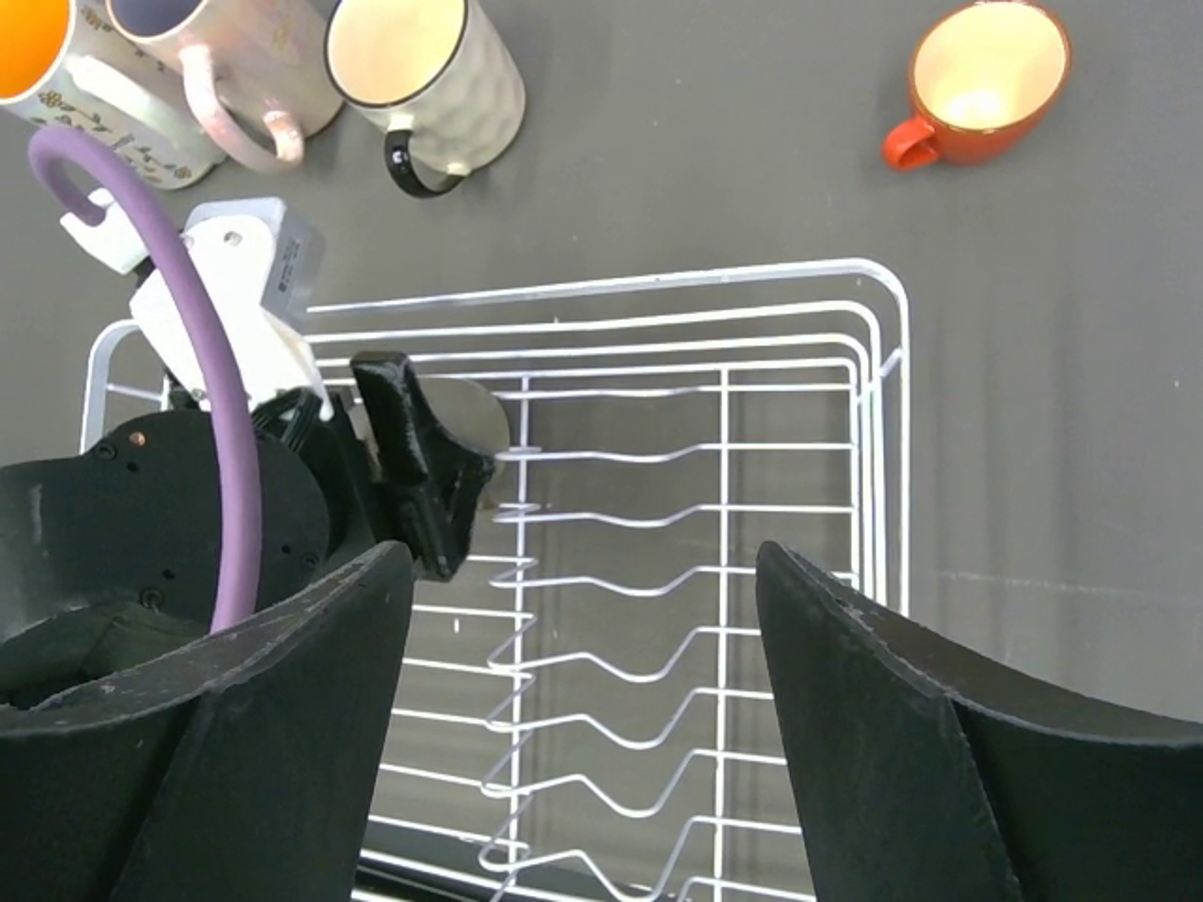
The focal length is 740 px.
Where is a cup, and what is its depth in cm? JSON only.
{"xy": [991, 64], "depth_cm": 32.6}
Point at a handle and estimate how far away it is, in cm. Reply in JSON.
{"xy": [908, 149], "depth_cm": 33.6}
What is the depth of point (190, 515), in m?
0.177
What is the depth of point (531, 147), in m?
0.450
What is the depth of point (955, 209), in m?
0.371
